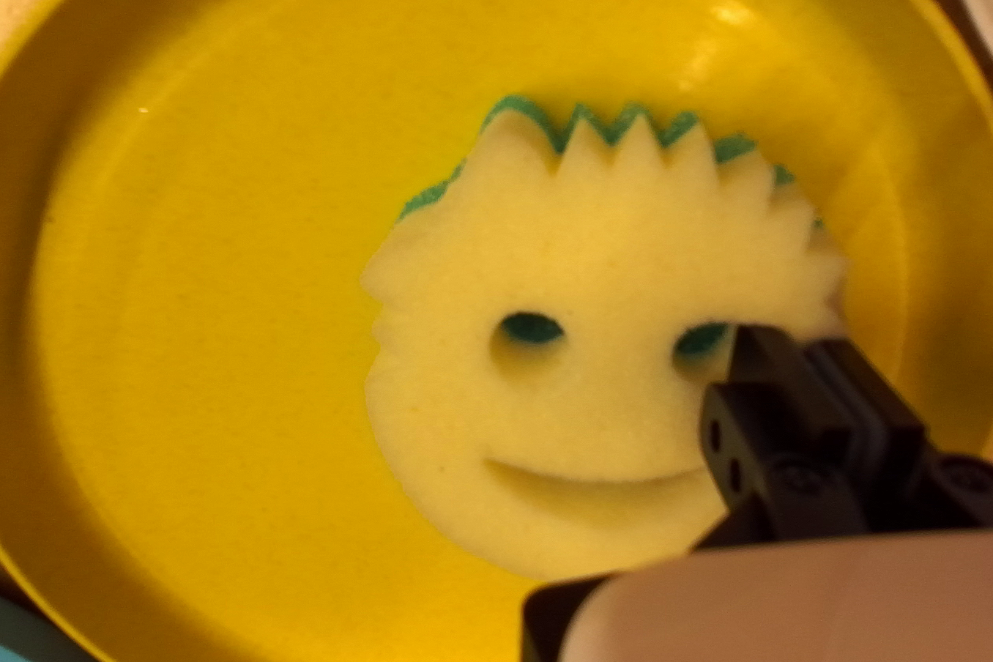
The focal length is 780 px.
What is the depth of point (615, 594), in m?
0.076
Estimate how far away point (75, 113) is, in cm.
16.1
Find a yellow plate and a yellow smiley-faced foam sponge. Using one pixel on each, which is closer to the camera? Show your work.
Yellow plate: pixel (201, 146), depth: about 16.9 cm
Yellow smiley-faced foam sponge: pixel (573, 267), depth: about 14.4 cm
Comparison: 14.4 < 16.9
Answer: yellow smiley-faced foam sponge
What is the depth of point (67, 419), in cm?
20.2
